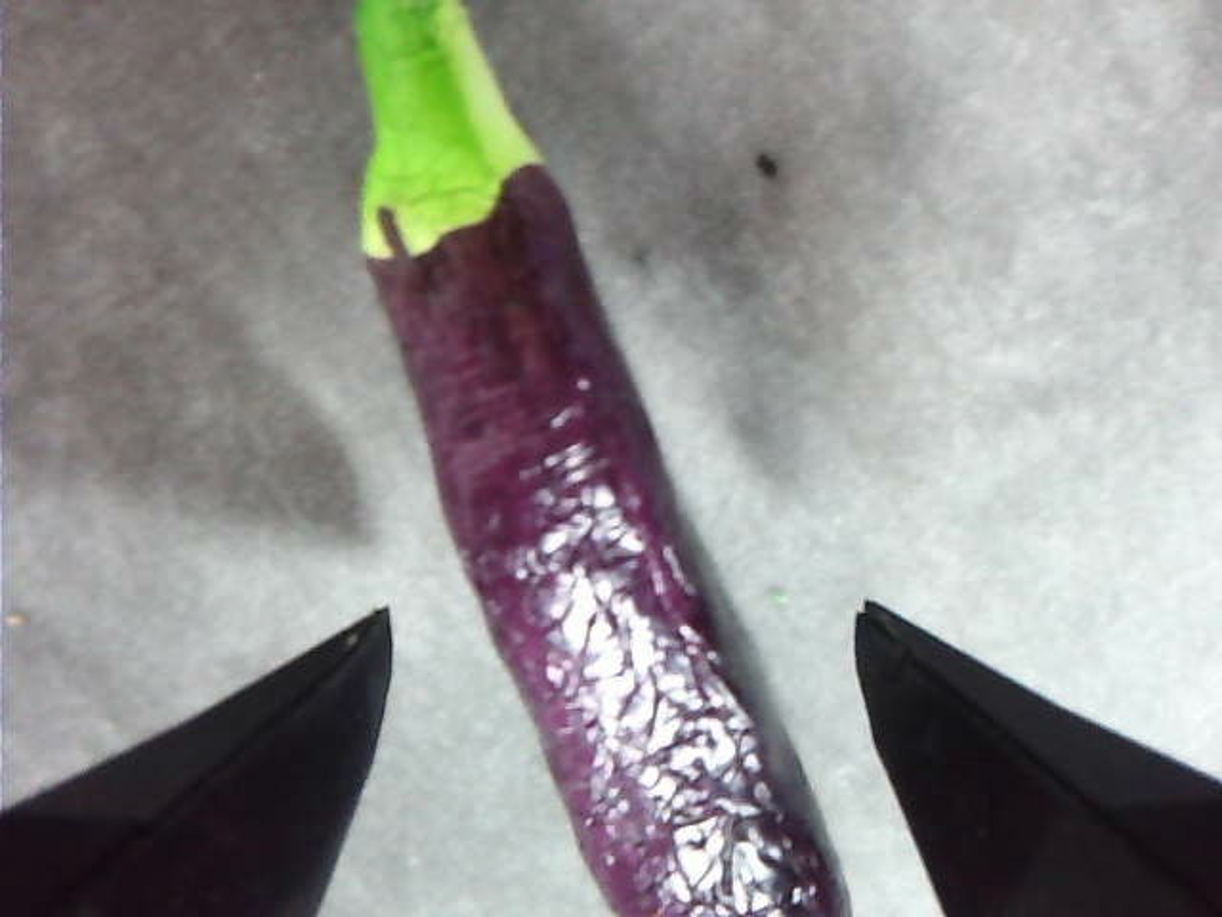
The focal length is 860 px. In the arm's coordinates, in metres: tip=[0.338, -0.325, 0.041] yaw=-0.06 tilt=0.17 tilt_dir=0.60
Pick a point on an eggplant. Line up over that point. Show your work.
Eggplant: at (581, 574)
Where the gripper would land: (624, 635)
Error right in the image: about -0.007 m
Error up in the image: about 0.013 m
Image right, in the arm's axes = (cos(yaw), sin(yaw)) = (cos(-0.06), sin(-0.06)) = (0.998, -0.060)
Image up, in the arm's axes = (-sin(yaw), cos(yaw)) = (0.060, 0.998)
Move = error right * image right + error up * image up = -0.007 * (0.998, -0.060) + 0.013 * (0.060, 0.998) = (-0.006, 0.013) m
Target = tip + move = (0.338, -0.325) + (-0.006, 0.013) = (0.332, -0.312) m
Length of the move = sqrt((-0.006)^2 + 0.013^2) = 0.014 m
Lined up to begin with (within 0.02 m)? 0.014 < 0.02, so yes
